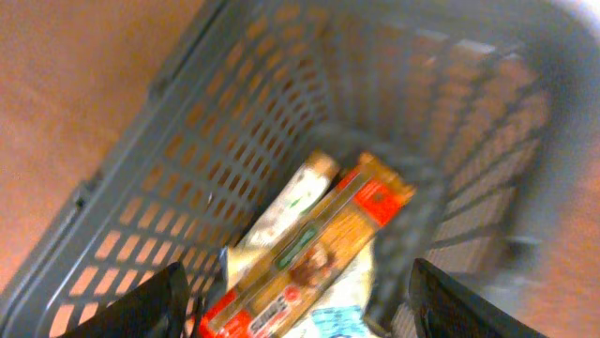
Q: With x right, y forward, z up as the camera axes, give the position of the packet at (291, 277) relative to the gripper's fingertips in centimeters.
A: (-1.1, 27.0, -9.5)
